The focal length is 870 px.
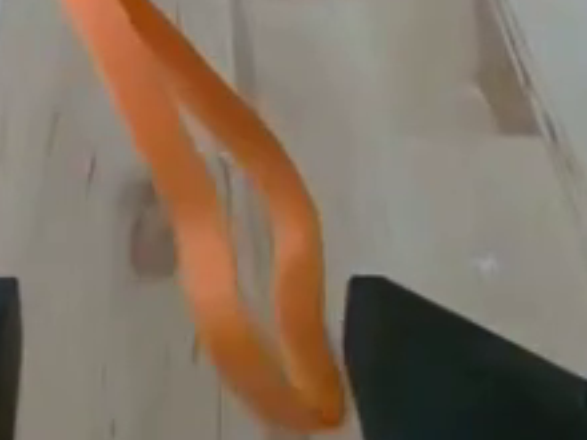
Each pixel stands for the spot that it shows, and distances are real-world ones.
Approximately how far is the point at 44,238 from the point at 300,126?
0.270ft

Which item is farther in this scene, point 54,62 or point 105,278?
point 54,62

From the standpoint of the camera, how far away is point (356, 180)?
24.7cm

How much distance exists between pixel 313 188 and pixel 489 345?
154 millimetres

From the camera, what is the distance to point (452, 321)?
0.10 metres

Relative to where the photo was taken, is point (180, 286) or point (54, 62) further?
point (54, 62)

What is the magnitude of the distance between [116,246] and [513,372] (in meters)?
0.15

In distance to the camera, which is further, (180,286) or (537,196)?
(537,196)

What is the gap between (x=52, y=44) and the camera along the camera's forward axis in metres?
0.26

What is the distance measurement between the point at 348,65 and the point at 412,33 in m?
0.03

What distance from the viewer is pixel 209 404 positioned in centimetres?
19.9

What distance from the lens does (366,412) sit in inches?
4.06

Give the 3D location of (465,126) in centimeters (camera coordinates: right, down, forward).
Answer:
(4.8, -2.8, 26.6)

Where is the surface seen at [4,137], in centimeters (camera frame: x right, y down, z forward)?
(-8.3, -2.4, 23.8)

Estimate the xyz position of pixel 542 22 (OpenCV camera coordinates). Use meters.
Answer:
(0.079, -0.065, 0.300)

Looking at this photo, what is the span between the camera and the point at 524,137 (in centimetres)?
26.6

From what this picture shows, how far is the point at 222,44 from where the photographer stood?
10.80 inches

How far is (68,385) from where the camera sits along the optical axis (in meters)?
0.20

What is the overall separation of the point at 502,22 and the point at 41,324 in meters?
0.18

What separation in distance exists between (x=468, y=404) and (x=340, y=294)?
14.1cm

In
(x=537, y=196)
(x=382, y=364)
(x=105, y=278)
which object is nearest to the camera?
(x=382, y=364)

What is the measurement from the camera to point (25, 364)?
19.7 cm

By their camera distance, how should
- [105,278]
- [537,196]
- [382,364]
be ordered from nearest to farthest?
[382,364] → [105,278] → [537,196]
